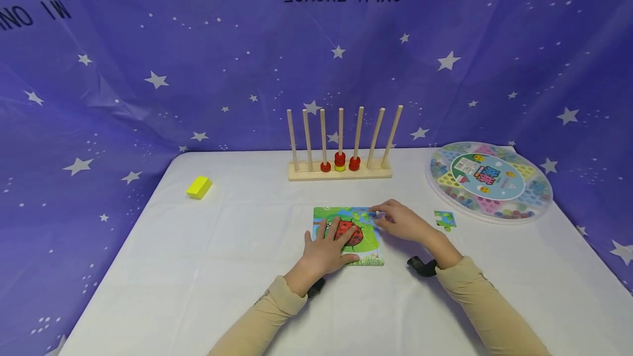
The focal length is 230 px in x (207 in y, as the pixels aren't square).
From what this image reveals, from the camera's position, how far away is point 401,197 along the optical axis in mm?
575

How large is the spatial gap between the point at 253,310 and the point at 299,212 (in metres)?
0.24

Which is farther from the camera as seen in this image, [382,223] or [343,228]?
[343,228]

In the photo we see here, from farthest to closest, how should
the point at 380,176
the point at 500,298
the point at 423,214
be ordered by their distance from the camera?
the point at 380,176
the point at 423,214
the point at 500,298

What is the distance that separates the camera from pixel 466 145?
0.68 metres

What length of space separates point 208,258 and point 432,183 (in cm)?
55.2

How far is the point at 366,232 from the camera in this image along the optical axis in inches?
20.15

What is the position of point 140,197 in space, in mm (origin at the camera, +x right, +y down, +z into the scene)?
(-466, 56, 611)

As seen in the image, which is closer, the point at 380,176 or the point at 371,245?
the point at 371,245

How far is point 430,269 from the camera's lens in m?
0.40

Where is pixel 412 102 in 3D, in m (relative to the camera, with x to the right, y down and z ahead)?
(0.240, -0.212, 0.584)

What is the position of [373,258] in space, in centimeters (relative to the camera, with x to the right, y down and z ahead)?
(11.3, 18.1, 47.2)

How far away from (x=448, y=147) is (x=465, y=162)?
7.4 centimetres

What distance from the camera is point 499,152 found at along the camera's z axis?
652 millimetres

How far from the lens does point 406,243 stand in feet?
1.61

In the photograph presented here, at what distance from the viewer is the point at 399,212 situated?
1.443 ft

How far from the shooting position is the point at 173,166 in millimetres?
673

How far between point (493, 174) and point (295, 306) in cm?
58.4

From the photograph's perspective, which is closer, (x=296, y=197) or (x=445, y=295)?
(x=445, y=295)

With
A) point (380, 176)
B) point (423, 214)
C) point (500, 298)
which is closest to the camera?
point (500, 298)

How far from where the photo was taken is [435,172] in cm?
61.2

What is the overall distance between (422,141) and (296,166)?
1.255 ft

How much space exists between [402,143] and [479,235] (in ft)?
1.09
